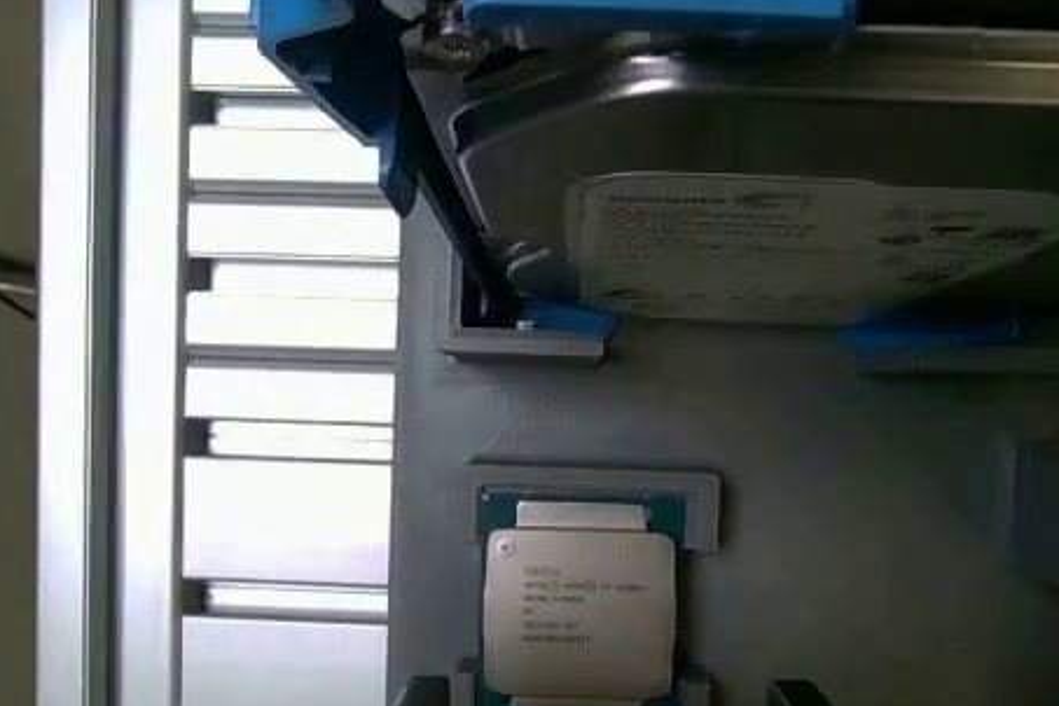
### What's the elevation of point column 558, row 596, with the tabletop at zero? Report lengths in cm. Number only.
1.8

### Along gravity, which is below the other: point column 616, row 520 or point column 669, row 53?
point column 616, row 520

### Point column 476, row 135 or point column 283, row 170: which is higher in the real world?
point column 476, row 135

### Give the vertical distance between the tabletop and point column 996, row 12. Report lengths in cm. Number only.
15.0

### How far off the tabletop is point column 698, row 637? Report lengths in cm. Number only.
0.0

